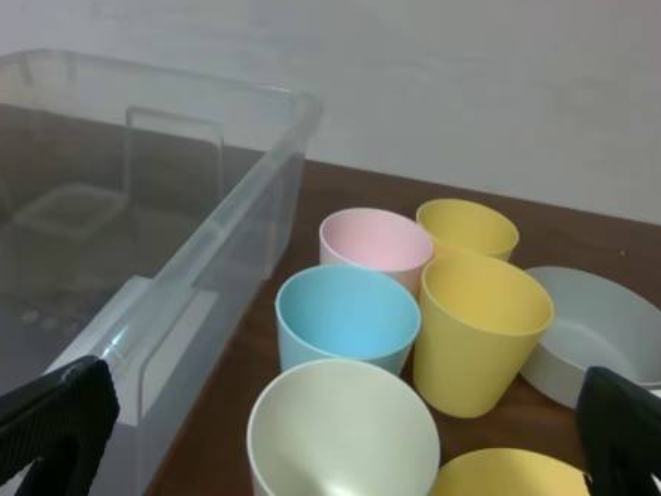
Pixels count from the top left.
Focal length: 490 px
Is the claim 'the yellow cup seen at (484, 301) is not on the left side of the photo' correct?
[A] yes
[B] no
Answer:
[A]
If a person has spotted the yellow cup seen at (484, 301), is looking rightward in the picture the right advice for finding the light blue cup seen at (348, 311)?
[A] yes
[B] no
Answer:
[B]
Is the yellow bowl seen at (494, 472) closer to the image's left edge than to its right edge?
[A] no
[B] yes
Answer:
[A]
